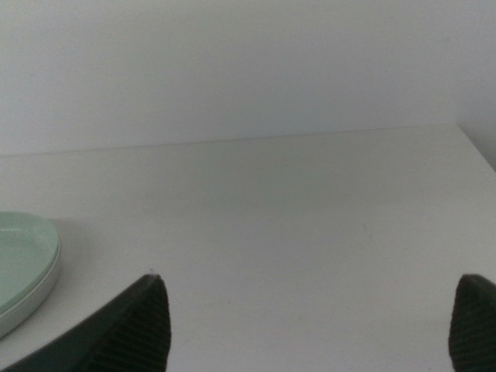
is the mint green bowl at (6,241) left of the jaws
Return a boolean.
true

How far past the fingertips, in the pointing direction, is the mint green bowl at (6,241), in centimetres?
30.2 cm

